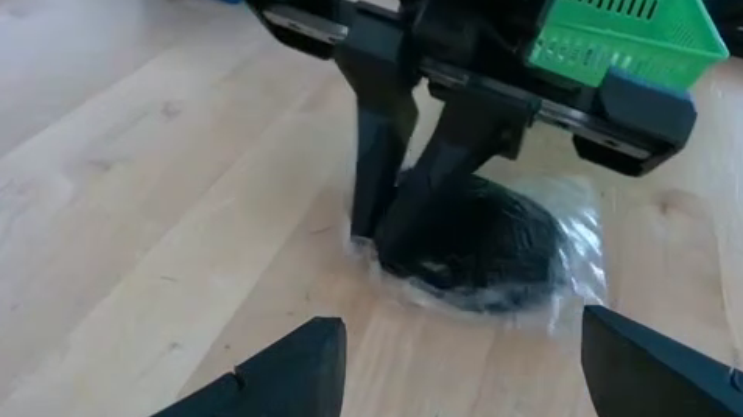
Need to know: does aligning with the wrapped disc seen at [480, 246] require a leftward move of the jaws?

No

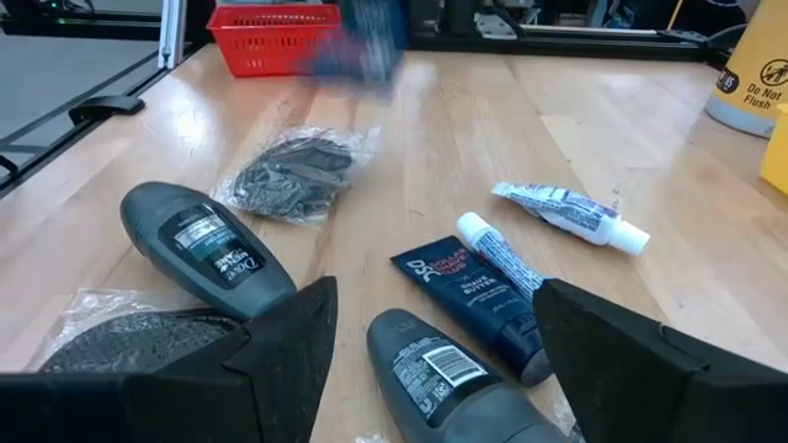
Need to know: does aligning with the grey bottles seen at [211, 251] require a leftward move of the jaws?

Yes

